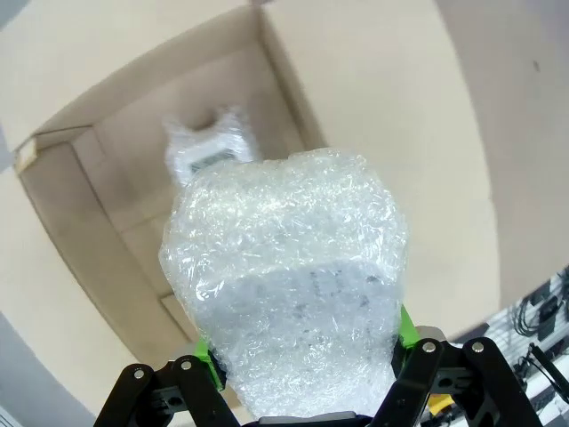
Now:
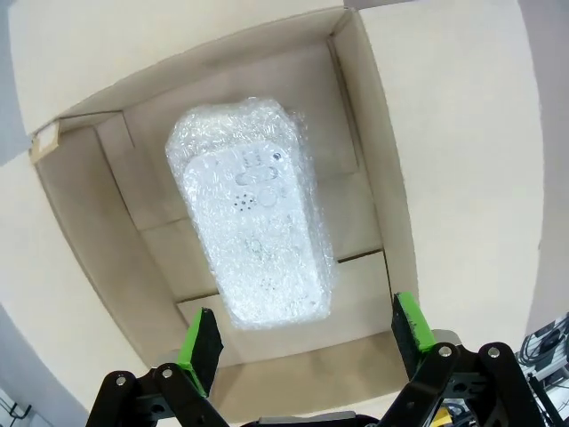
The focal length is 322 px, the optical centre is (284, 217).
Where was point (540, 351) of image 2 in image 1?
[540, 320]
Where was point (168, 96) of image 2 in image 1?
[130, 107]
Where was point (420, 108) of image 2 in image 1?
[333, 80]
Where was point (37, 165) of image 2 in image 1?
[21, 177]
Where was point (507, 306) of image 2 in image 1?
[468, 263]
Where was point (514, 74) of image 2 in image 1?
[426, 34]
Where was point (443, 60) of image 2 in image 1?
[349, 35]
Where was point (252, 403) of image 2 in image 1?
hidden
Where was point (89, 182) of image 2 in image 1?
[68, 191]
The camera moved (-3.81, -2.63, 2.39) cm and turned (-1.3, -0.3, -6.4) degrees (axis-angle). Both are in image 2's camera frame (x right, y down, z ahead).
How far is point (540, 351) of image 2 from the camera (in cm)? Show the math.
Same point in image 1: (540, 320)
Lens distortion: too large to triangulate
Estimated depth: about 62.1 cm
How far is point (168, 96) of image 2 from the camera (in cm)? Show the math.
Same point in image 1: (130, 107)
Lens distortion: too large to triangulate
Estimated depth: about 27.0 cm
